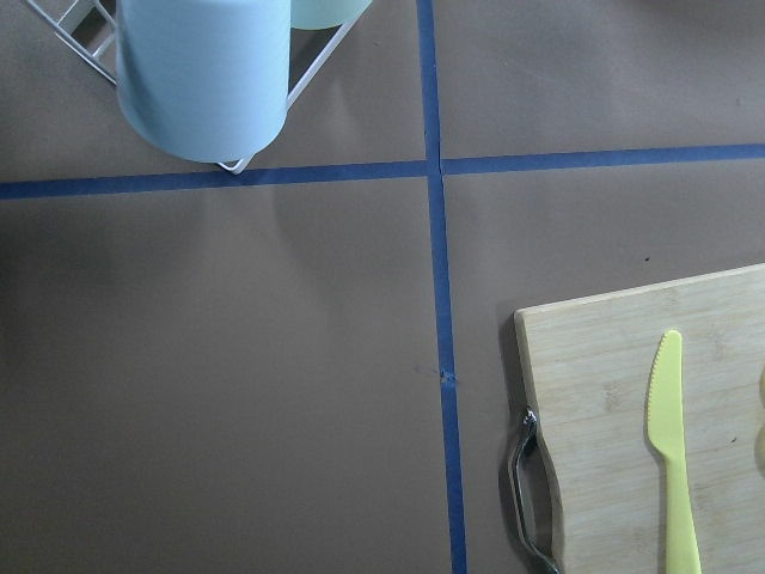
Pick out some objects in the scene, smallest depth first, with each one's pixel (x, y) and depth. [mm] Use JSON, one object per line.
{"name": "light blue cup", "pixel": [199, 80], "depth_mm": 213}
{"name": "wooden cutting board", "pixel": [587, 361], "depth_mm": 348}
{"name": "yellow plastic knife", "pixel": [665, 421], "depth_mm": 351}

